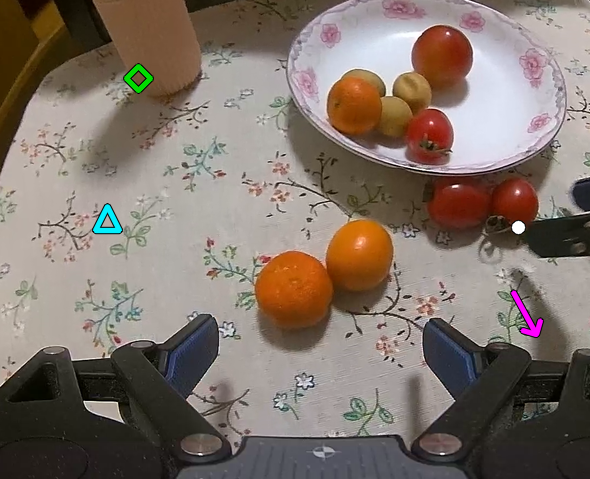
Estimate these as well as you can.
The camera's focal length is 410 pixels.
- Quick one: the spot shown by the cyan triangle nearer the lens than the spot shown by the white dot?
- No.
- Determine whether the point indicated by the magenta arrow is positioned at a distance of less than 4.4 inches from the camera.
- No.
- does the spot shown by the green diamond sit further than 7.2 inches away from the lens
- Yes.
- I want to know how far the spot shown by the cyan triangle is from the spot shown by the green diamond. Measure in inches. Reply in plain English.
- Estimated: 4 inches.
